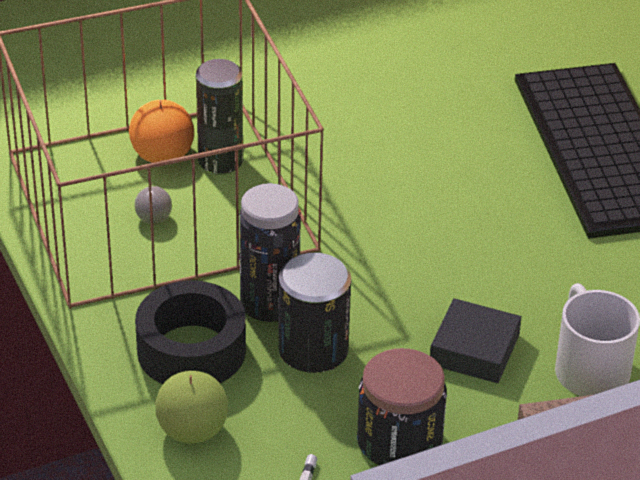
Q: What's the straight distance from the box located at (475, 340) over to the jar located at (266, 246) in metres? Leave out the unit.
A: 0.24
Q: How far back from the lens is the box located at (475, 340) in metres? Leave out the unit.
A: 2.09
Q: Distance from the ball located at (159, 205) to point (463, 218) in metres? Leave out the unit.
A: 0.35
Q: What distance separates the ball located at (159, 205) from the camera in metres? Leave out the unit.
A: 2.24
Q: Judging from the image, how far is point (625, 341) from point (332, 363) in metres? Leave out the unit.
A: 0.30
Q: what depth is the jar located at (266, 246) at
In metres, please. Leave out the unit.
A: 2.07
